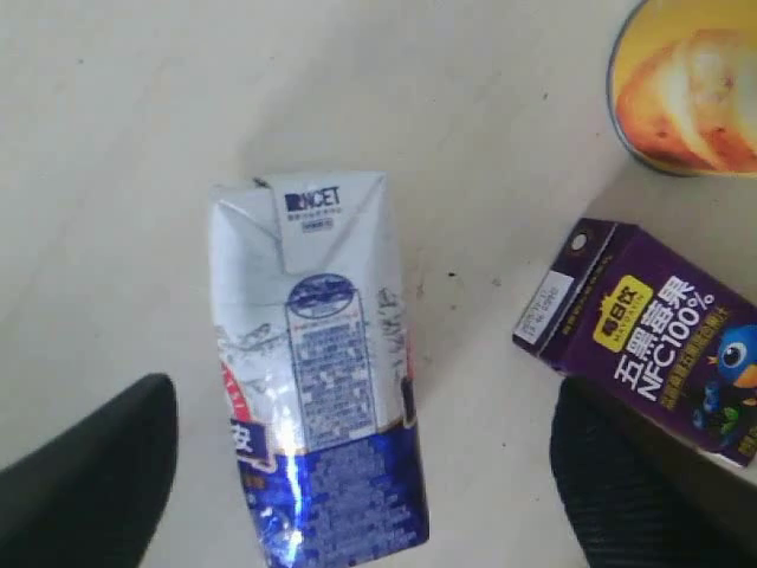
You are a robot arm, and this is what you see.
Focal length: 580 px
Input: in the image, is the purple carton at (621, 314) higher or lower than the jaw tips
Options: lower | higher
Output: higher
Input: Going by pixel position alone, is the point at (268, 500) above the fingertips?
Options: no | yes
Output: no
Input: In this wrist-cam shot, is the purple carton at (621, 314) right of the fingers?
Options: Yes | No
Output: Yes
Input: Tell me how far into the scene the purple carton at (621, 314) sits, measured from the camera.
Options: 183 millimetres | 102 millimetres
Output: 183 millimetres
